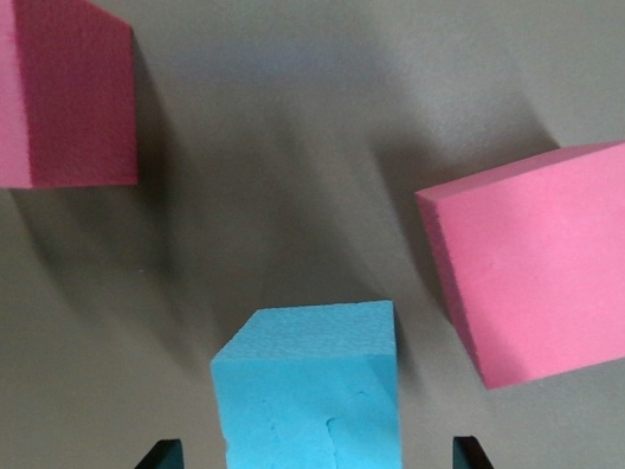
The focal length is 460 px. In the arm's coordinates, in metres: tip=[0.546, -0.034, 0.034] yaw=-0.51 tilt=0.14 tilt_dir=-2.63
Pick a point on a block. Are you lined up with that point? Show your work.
Block: at (313, 410)
Where the gripper would land: (319, 443)
Error right in the picture ≈ 0.002 m
Error up in the picture ≈ 0.024 m
Picture right, in the arm's axes = (cos(yaw), sin(yaw)) = (cos(-0.51), sin(-0.51)) = (0.873, -0.488)
Picture up, in the arm's axes = (-sin(yaw), cos(yaw)) = (0.488, 0.873)
Move = error right × picture right + error up × picture up = 0.002 × (0.873, -0.488) + 0.024 × (0.488, 0.873) = (0.013, 0.020) m
Goal = tip + move = (0.546, -0.034) + (0.013, 0.020) = (0.559, -0.014) m
Length of the move = √(0.013² + 0.020²) = 0.024 m
Lined up (within 0.02 m)? 0.024 ≥ 0.02, so no
